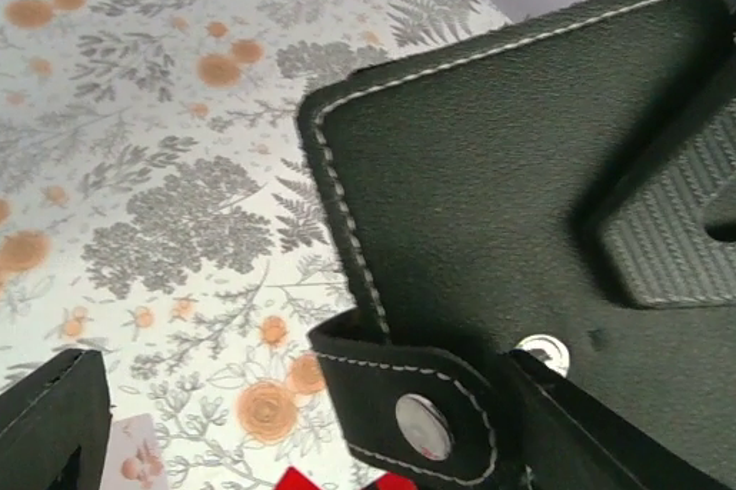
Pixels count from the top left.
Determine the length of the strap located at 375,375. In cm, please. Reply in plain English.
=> End to end, the strap located at 375,375 spans about 3.3cm.
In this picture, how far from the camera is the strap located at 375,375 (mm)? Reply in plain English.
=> In this image, the depth of the strap located at 375,375 is roughly 98mm.
